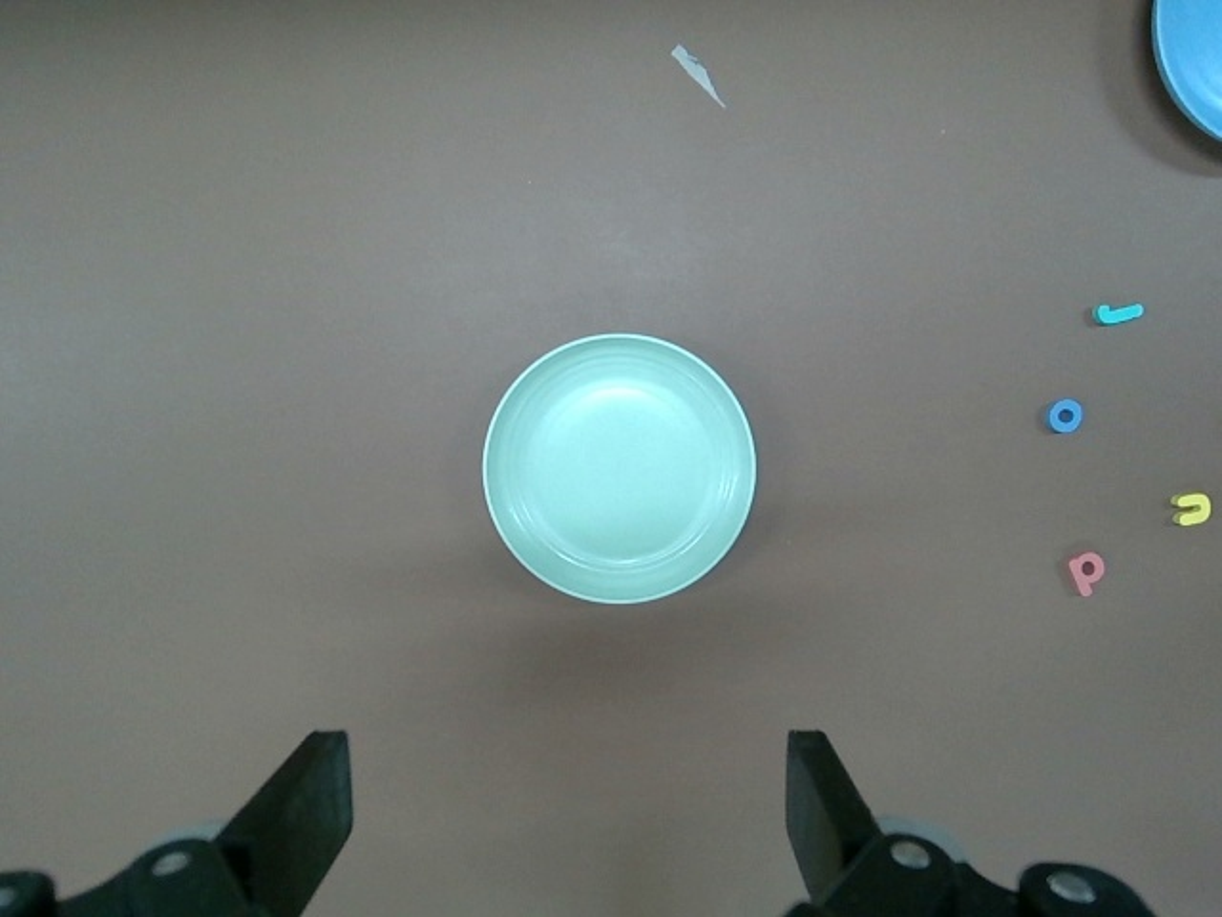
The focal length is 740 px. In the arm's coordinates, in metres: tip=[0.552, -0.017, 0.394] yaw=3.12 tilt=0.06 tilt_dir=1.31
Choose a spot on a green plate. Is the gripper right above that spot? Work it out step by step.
Green plate: at (617, 447)
Going straight down, the gripper lands at: (611, 472)
Error right in the picture ≈ 0.006 m
Error up in the picture ≈ 0.018 m
Picture right, in the arm's axes = (cos(yaw), sin(yaw)) = (cos(3.12), sin(3.12)) = (-1.000, 0.022)
Picture up, in the arm's axes = (-sin(yaw), cos(yaw)) = (-0.022, -1.000)
Move = error right × picture right + error up × picture up = 0.006 × (-1.000, 0.022) + 0.018 × (-0.022, -1.000) = (-0.006, -0.018) m
Goal = tip + move = (0.552, -0.017) + (-0.006, -0.018) = (0.546, -0.035) m
Distance to move = √((-0.006)² + (-0.018)²) = 0.019 m
Lined up (within 0.02 m)? 0.019 < 0.02, so yes
